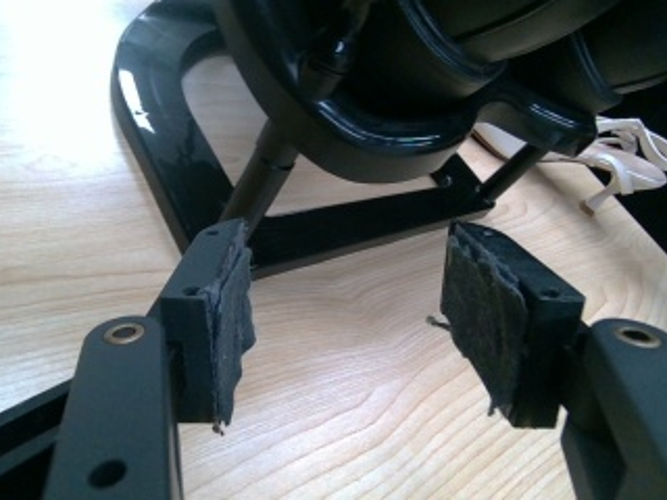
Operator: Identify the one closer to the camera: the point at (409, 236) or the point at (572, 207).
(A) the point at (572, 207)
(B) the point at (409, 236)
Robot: B
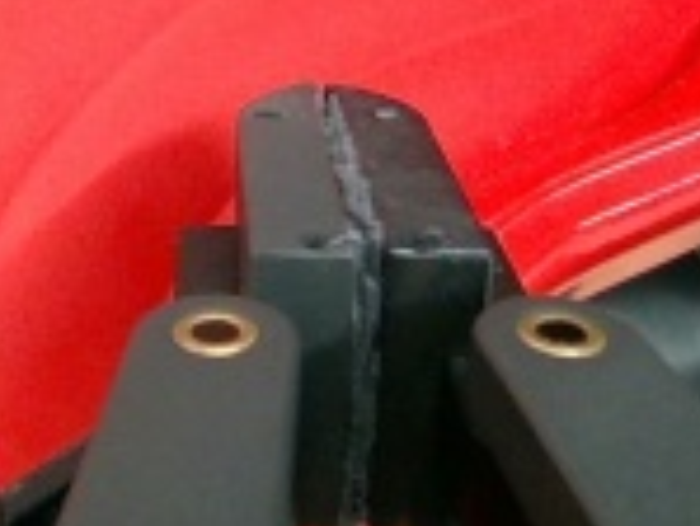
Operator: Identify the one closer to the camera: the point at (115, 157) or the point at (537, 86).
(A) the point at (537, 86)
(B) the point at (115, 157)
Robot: B
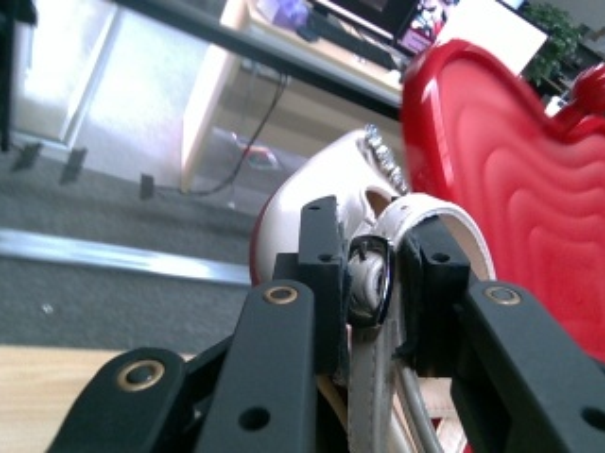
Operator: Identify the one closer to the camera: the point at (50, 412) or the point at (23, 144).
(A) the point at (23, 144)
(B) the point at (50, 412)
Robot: B
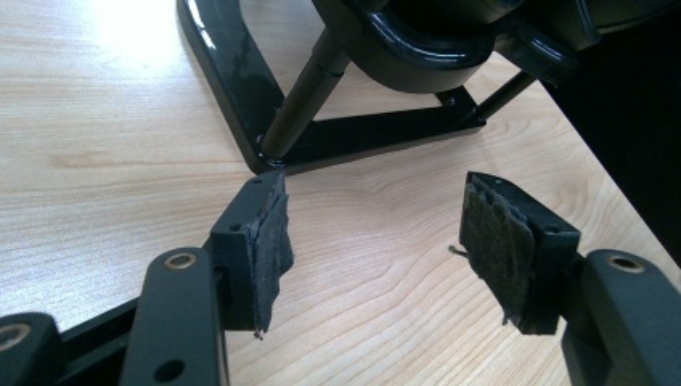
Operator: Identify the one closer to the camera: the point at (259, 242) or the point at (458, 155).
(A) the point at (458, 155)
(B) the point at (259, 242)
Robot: B
